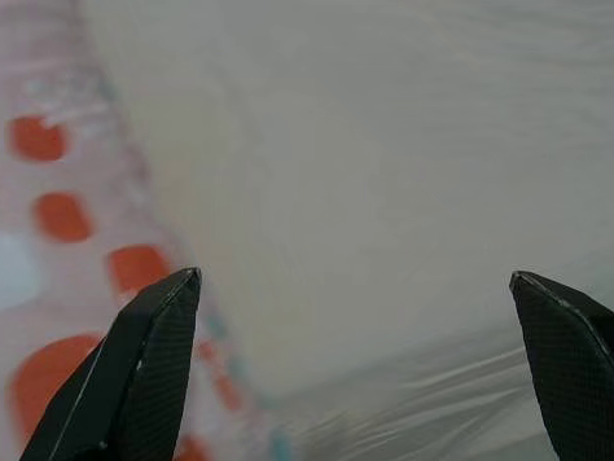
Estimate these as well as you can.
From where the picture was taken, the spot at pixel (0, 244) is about 16.6 cm away.
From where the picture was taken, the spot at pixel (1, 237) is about 16.7 cm away.
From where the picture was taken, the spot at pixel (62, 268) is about 17.0 cm away.
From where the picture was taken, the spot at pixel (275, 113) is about 42.9 cm away.
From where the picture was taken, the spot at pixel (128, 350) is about 8.1 cm away.
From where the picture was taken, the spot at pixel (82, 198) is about 19.1 cm away.
